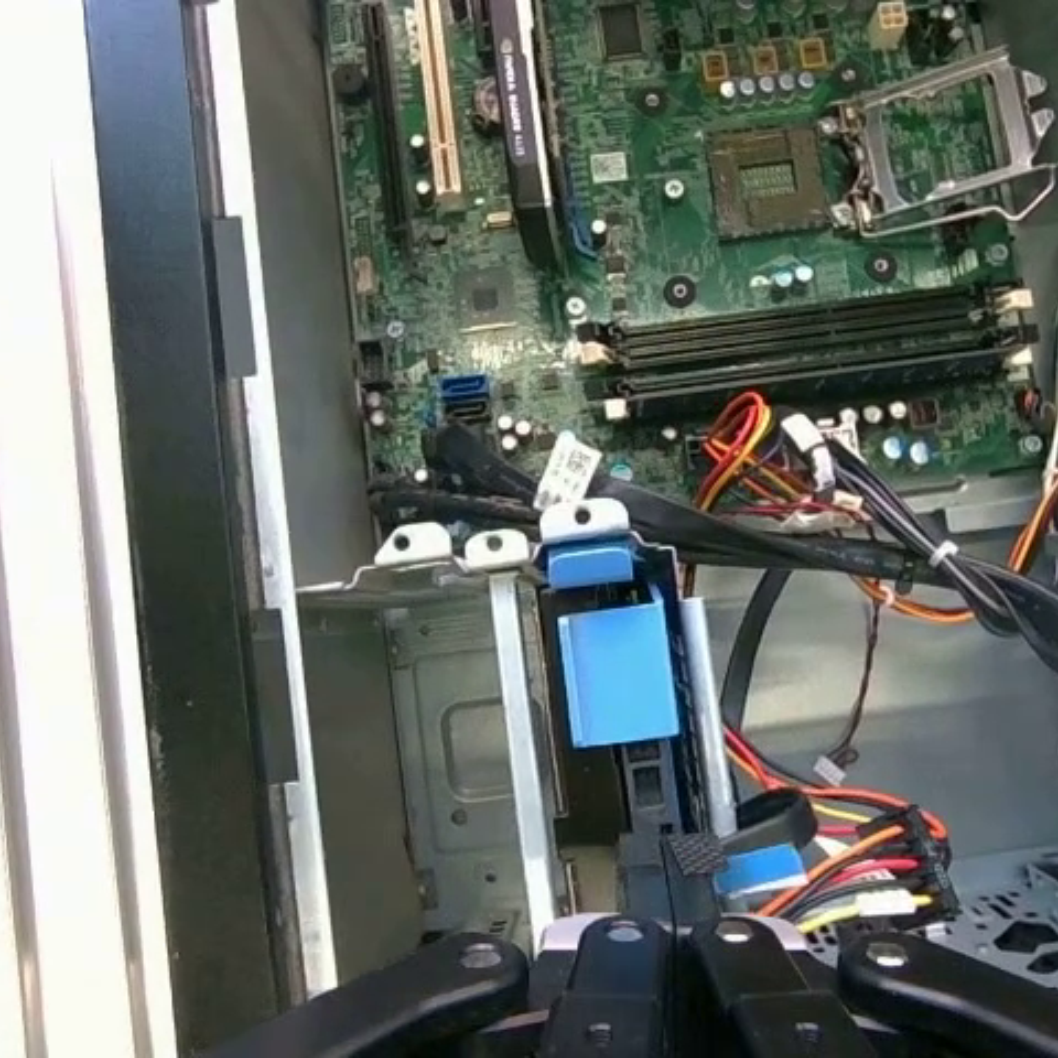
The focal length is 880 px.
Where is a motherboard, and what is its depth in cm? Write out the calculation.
Position in the image: (620, 208)
Endpoints: (349, 246), (1012, 246)
Size in pixels = 1012 - 349 = 663 px
Physical size ~ 24.5 cm
Distance from the camera = focal length * physical size / size in pixels = 880 * 24.5 / 663 = 32.5 cm
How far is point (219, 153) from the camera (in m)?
0.169
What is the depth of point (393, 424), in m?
0.315
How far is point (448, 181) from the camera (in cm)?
31.3
